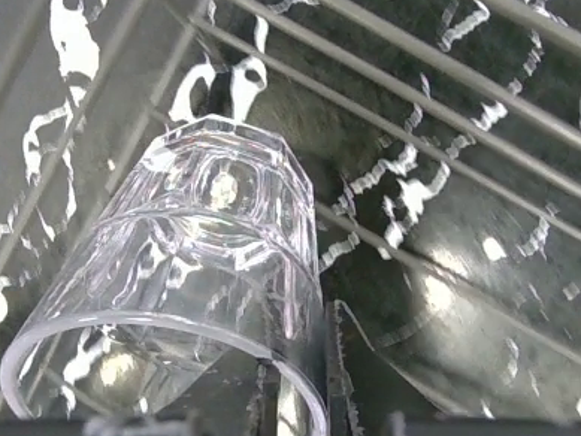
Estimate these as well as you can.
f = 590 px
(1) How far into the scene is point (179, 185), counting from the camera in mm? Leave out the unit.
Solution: 131
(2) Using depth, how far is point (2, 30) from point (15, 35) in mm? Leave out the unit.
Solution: 5
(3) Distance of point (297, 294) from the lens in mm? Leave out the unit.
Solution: 121
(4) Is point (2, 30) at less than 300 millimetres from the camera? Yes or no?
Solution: Yes.
